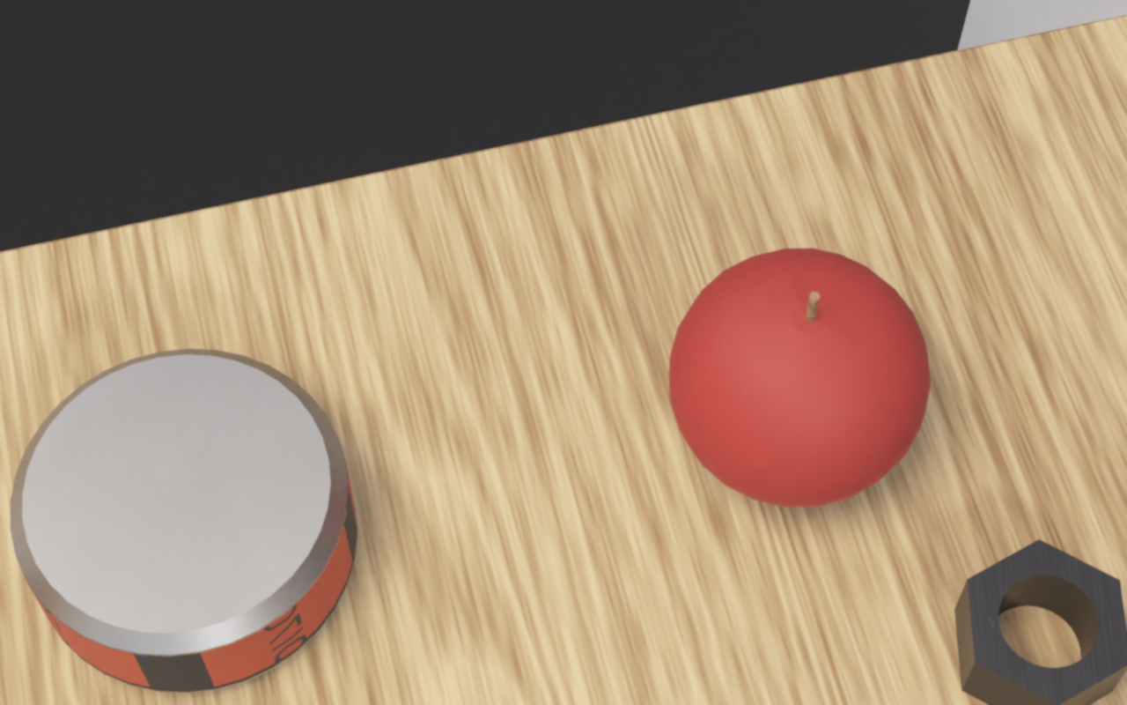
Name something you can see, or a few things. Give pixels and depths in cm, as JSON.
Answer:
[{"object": "nut", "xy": [1057, 594], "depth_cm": 53.4}]

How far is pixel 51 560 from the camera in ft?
1.685

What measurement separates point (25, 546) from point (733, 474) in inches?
6.97

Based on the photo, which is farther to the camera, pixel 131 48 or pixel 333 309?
pixel 131 48

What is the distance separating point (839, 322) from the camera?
20.28 inches

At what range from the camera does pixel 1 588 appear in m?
0.548

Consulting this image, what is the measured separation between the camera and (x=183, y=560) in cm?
51.4

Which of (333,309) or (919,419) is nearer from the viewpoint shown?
(919,419)

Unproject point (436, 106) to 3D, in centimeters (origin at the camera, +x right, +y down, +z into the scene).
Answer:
(-6.2, -11.9, 101.4)

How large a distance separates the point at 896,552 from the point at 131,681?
0.659 feet

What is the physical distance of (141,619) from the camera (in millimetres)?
506

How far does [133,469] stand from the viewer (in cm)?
52.6

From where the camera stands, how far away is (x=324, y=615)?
1.755 feet

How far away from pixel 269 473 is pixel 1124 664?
217 mm

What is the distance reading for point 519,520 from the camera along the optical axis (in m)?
0.557

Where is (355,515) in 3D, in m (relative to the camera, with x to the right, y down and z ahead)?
(-0.054, 0.043, 0.546)

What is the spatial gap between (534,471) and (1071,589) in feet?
0.472

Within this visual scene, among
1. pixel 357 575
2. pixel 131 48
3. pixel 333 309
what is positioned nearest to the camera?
pixel 357 575
